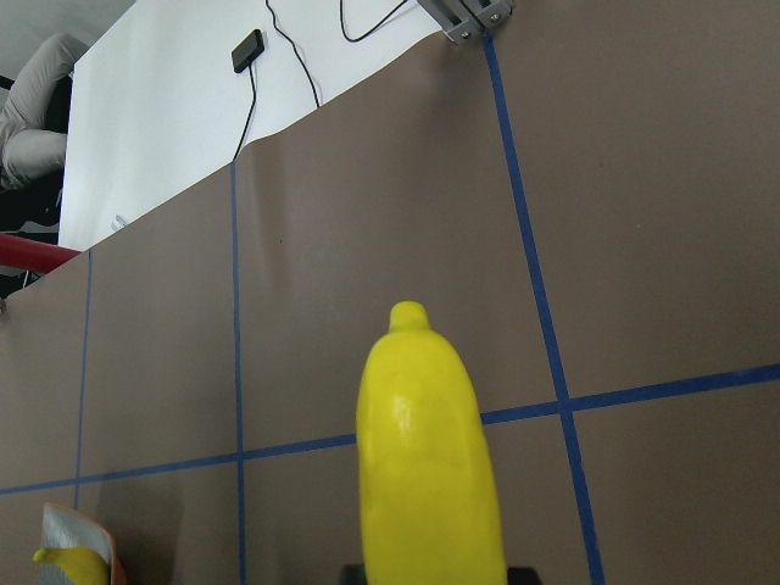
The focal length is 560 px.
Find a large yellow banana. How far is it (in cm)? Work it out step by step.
Location: (429, 502)
Opposite edges: (359, 452), (484, 440)
Span in pixels = √((484 - 359)² + (452 - 440)²) = 126 px
True span ≈ 3.2 cm
Distance = focal length · true span / span in pixels = 560 · 3.2 / 126 = 14.2 cm
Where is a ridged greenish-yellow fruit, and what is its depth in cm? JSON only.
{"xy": [85, 567], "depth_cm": 69.4}
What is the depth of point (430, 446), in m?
0.137
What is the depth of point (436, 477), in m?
0.135
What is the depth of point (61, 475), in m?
0.927
